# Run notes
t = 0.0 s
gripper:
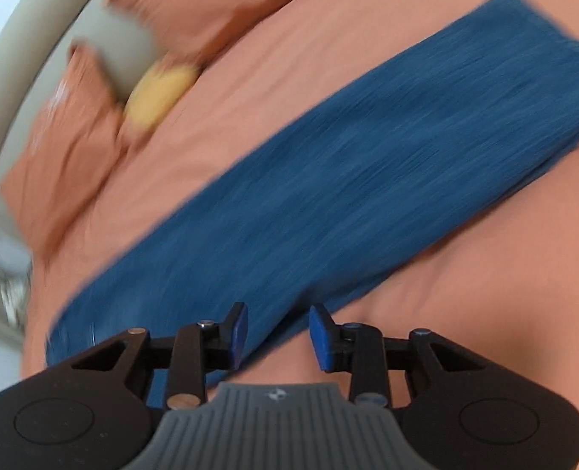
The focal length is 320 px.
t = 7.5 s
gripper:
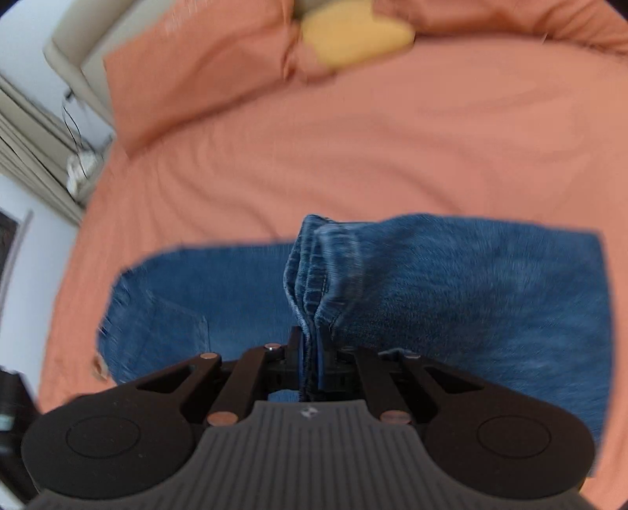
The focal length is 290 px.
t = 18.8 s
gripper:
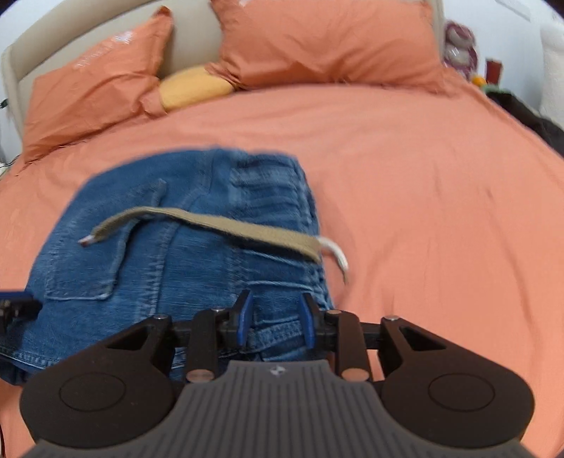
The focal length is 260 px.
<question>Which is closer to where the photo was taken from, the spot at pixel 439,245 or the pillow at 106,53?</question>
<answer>spot at pixel 439,245</answer>
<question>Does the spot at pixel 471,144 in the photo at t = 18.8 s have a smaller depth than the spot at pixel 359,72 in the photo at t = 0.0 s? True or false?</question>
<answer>false</answer>
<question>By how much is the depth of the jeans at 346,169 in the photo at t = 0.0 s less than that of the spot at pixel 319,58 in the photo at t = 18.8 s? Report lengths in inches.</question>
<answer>11.1</answer>
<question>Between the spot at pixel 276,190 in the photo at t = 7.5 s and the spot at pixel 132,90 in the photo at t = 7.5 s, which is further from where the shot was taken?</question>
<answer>spot at pixel 132,90 in the photo at t = 7.5 s</answer>
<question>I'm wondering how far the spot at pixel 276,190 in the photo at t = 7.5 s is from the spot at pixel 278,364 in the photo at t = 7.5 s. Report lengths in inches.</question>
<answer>11.9</answer>
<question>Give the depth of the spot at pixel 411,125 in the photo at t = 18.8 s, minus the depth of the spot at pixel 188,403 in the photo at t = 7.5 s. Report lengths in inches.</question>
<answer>13.4</answer>
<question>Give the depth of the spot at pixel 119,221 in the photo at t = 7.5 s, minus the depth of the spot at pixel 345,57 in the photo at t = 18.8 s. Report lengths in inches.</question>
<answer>3.7</answer>
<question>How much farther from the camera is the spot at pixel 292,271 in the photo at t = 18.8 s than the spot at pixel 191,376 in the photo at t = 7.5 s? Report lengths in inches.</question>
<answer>3.2</answer>
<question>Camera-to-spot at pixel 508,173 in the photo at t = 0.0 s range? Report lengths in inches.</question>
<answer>5.2</answer>
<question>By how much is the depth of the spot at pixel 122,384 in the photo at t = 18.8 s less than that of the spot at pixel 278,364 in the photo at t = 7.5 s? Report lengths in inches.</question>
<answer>1.8</answer>
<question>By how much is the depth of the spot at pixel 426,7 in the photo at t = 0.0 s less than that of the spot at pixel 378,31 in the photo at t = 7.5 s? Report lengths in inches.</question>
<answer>5.0</answer>
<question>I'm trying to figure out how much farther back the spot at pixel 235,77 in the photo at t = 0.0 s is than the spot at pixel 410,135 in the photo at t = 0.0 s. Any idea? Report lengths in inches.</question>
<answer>9.0</answer>
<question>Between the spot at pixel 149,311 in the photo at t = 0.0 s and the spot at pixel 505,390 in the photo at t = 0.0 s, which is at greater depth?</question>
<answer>spot at pixel 149,311 in the photo at t = 0.0 s</answer>
